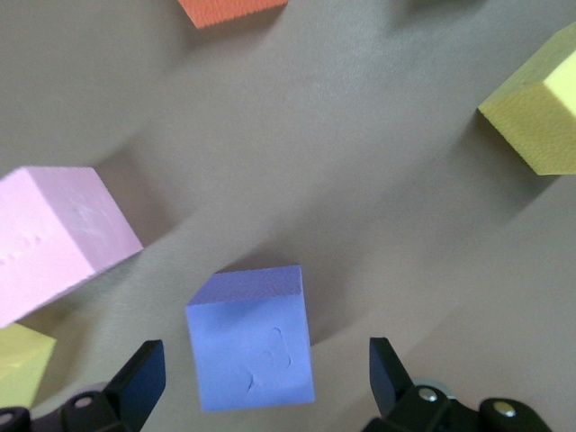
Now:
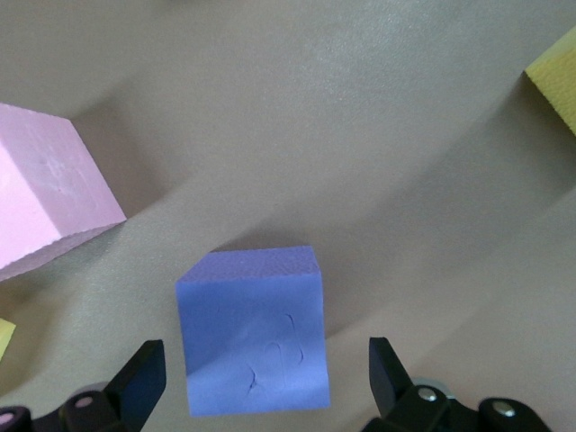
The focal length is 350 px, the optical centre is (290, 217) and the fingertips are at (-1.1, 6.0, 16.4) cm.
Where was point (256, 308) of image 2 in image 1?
[251, 323]
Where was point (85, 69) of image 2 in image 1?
[105, 125]
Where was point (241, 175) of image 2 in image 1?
[238, 208]
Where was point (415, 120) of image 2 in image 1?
[384, 154]
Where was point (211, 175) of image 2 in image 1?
[213, 209]
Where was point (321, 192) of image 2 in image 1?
[307, 219]
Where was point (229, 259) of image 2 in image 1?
[230, 280]
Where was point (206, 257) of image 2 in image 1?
[211, 279]
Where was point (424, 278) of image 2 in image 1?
[400, 289]
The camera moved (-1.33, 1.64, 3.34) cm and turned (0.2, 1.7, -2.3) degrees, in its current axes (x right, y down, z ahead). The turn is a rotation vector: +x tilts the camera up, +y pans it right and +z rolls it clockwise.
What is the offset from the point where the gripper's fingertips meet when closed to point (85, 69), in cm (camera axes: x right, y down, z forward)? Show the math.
Same point in image 1: (105, 125)
Lens distortion: small
With the camera's turn undone = (105, 125) rotated by (-0.2, -1.7, 2.3) degrees = (96, 117)
Parallax in y = 117 - 69 = 48 px
Pixels from centre = 117 - 217 = -100 px
Depth = (focal length · move down - pixels from centre · move ahead) / parallax = (350 · 1.64 - (-100) · 3.34) / 48 = (574 - (-334)) / 48 = 908 / 48 = 18.9 cm
Right of the camera ≈ -11.2 cm
Down from the camera ≈ -8.1 cm
From the fingertips = (right, down, depth) - fingertips = (-11.2, -8.1, 18.9) - (-1.1, 6.0, 16.4) = (-10.1, -14.1, 2.5) cm
Would closing now pinch that exact spot? no
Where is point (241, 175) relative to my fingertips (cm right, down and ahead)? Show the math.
Same point in image 1: (238, 208)
Lens distortion: small
With the camera's turn undone = (238, 208) rotated by (-0.2, -1.7, 2.3) degrees = (228, 207)
Parallax in y = 207 - 175 = 32 px
Pixels from centre = 207 - 217 = -10 px
Depth = (focal length · move down - pixels from centre · move ahead) / parallax = (350 · 1.64 - (-10) · 3.34) / 32 = (574 - (-33.4)) / 32 = 607.4 / 32 = 19.0 cm
Right of the camera = (x - centre x) · depth / focal length = (241 - 290) · 19.0 / 350 = -2.7 cm
Down from the camera = (y - centre y) · depth / focal length = (175 - 217) · 19.0 / 350 = -2.3 cm
From the fingertips = (right, down, depth) - fingertips = (-2.7, -2.3, 19.0) - (-1.1, 6.0, 16.4) = (-1.6, -8.3, 2.6) cm
Would closing now pinch that exact spot? no
